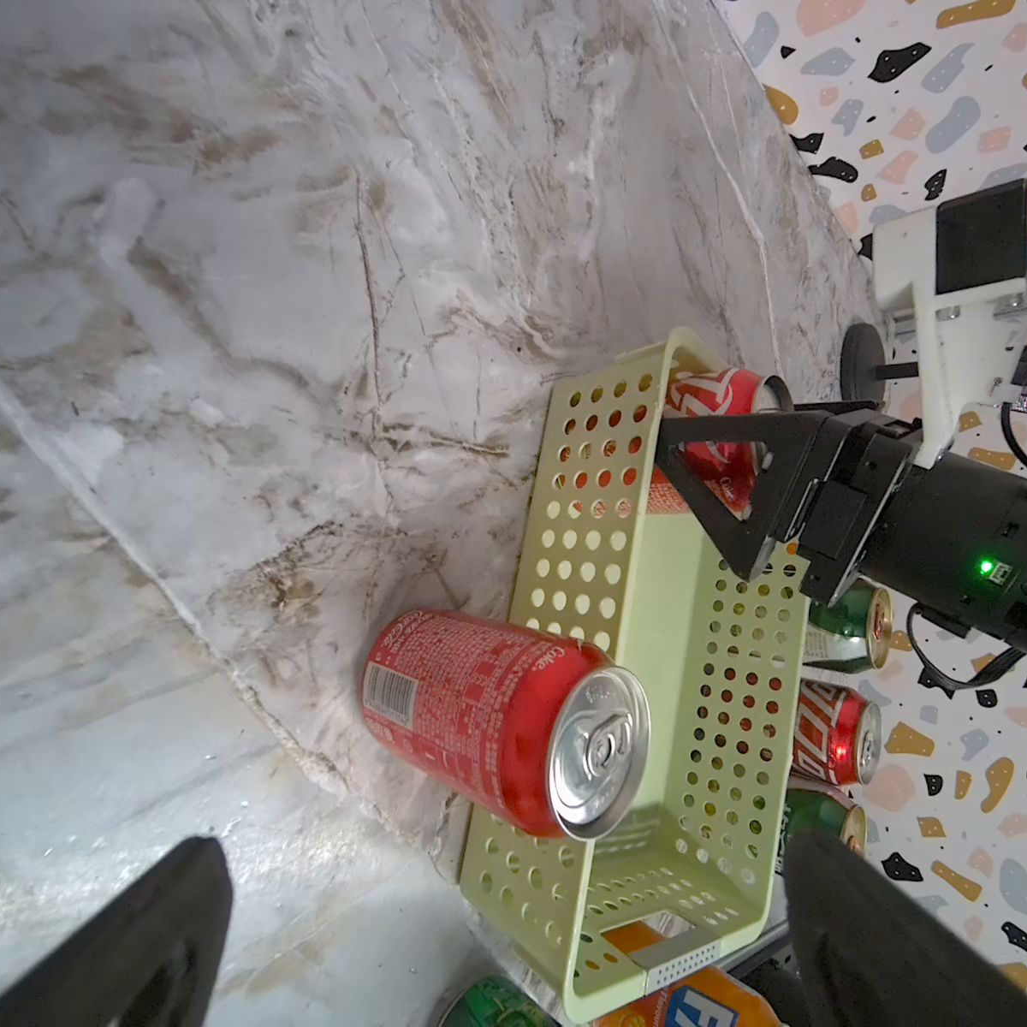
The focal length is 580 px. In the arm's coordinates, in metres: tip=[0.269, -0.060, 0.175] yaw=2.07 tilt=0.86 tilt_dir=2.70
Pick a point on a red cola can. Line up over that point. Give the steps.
Red cola can: at (511, 711)
Where the gripper would land: (201, 680)
Error right in the image ≈ 0.071 m
Error up in the image ≈ -0.006 m
Image right, in the arm's axes = (cos(yaw), sin(yaw)) = (cos(2.07), sin(2.07)) = (-0.479, 0.878)
Image up, in the arm's axes = (-sin(yaw), cos(yaw)) = (-0.878, -0.479)
Move = error right × image right + error up × image up = 0.071 × (-0.479, 0.878) + (-0.006) × (-0.878, -0.479) = (-0.029, 0.065) m
New position = tip + move = (0.269, -0.060) + (-0.029, 0.065) = (0.240, 0.005) m
Length of the move = √((-0.029)² + 0.065²) = 0.071 m
Lined up already (within 0.02 m)? 0.071 ≥ 0.02, so no
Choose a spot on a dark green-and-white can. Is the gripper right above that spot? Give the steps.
Dark green-and-white can: at (848, 629)
Where the gripper would land: (201, 680)
Error right in the image ≈ 0.377 m
Error up in the image ≈ -0.013 m, after correcting for the viewing angle (in raw pixels, the point is above the landing spot)
Image right, in the arm's axes = (cos(yaw), sin(yaw)) = (cos(2.07), sin(2.07)) = (-0.479, 0.878)
Image up, in the arm's axes = (-sin(yaw), cos(yaw)) = (-0.878, -0.479)
Move = error right × image right + error up × image up = 0.377 × (-0.479, 0.878) + (-0.013) × (-0.878, -0.479) = (-0.169, 0.337) m
New position = tip + move = (0.269, -0.060) + (-0.169, 0.337) = (0.100, 0.277) m
Length of the move = √((-0.169)² + 0.337²) = 0.377 m
Lined up (within 0.02 m)? 0.377 ≥ 0.02, so no
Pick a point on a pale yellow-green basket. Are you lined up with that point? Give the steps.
Pale yellow-green basket: at (626, 579)
Where the gripper would land: (201, 680)
Error right in the image ≈ 0.152 m
Error up in the image ≈ 0.031 m
Image right, in the arm's axes = (cos(yaw), sin(yaw)) = (cos(2.07), sin(2.07)) = (-0.479, 0.878)
Image up, in the arm's axes = (-sin(yaw), cos(yaw)) = (-0.878, -0.479)
Move = error right × image right + error up × image up = 0.152 × (-0.479, 0.878) + 0.031 × (-0.878, -0.479) = (-0.100, 0.119) m
New position = tip + move = (0.269, -0.060) + (-0.100, 0.119) = (0.169, 0.059) m
Length of the move = √((-0.100)² + 0.119²) = 0.155 m
Lined up (within 0.02 m)? 0.155 ≥ 0.02, so no
